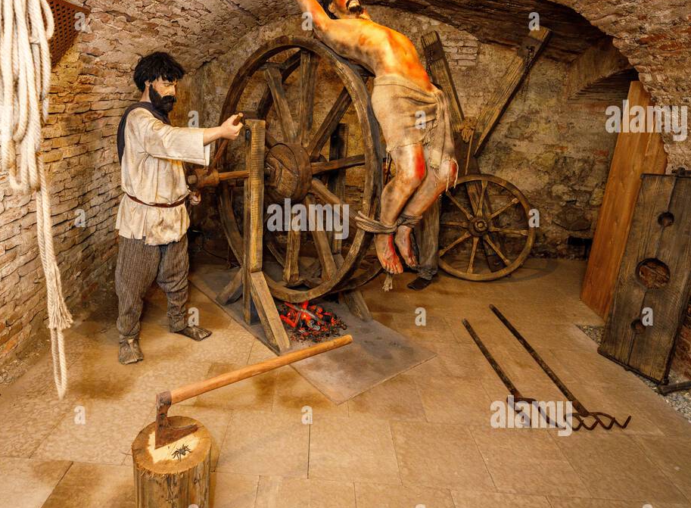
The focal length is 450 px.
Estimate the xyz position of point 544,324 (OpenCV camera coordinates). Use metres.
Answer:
(1.84, 0.66, 4.42)

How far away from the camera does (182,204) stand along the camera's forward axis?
10.7ft

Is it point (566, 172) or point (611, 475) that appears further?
point (566, 172)

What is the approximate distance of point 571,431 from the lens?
118 inches

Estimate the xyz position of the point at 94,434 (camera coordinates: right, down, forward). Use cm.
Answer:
(-144, 104, 250)

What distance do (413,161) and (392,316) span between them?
1.87 m

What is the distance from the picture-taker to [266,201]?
12.4 ft

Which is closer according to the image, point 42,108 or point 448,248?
point 42,108

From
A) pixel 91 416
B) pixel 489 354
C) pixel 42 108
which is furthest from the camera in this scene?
pixel 489 354

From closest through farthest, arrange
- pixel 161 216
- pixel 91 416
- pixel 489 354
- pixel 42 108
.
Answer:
pixel 42 108 → pixel 91 416 → pixel 161 216 → pixel 489 354

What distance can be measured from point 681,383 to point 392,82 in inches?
117

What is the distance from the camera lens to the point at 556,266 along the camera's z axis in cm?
593

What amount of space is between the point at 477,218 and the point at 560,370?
2.13m

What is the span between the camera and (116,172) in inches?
167

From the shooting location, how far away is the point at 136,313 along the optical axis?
3.26 metres

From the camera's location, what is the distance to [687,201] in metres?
3.48

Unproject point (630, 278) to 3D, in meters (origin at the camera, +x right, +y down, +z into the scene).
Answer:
(2.22, 0.19, 3.77)

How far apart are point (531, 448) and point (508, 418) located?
0.87ft

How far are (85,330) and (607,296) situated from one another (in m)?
4.76

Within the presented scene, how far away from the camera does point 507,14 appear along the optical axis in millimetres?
4594

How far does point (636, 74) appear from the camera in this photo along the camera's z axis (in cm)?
472

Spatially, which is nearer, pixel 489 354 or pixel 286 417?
pixel 286 417

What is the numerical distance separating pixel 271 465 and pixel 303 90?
2.71 meters
